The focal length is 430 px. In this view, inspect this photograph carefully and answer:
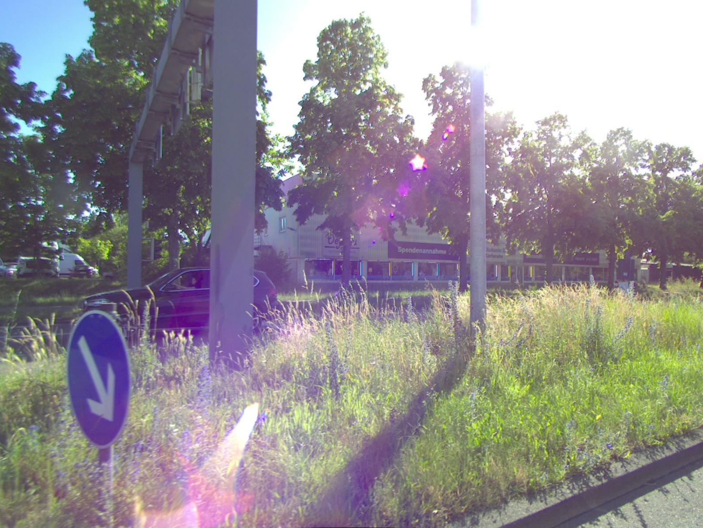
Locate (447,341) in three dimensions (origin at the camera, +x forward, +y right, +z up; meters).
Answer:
(5.43, 1.21, -0.93)

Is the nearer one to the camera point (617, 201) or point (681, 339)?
point (681, 339)

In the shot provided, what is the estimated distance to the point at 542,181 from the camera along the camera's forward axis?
115 feet

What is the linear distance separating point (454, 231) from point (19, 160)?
24253 millimetres

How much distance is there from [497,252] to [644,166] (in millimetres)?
19139

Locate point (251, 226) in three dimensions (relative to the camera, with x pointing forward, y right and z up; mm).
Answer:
(5491, -1269, 453)

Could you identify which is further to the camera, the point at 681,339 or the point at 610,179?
the point at 610,179

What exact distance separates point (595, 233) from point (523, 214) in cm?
554

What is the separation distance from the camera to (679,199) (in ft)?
145

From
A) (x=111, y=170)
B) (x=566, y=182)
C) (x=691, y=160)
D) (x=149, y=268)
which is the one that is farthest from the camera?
(x=691, y=160)

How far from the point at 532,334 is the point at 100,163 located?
64.2ft

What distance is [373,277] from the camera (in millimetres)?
38070

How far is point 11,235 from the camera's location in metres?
22.3

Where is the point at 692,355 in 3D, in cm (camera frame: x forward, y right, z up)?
(602, 476, -123)

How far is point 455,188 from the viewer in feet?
113

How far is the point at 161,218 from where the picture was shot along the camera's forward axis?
69.0 ft

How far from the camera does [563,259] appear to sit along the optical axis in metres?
52.3

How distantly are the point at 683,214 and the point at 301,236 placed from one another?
41.1 meters

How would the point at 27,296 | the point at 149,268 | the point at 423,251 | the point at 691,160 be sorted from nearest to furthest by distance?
the point at 27,296, the point at 149,268, the point at 423,251, the point at 691,160

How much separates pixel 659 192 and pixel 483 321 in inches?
2069

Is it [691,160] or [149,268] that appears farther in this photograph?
[691,160]

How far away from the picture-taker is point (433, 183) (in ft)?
79.2

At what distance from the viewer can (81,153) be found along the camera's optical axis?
17692 mm
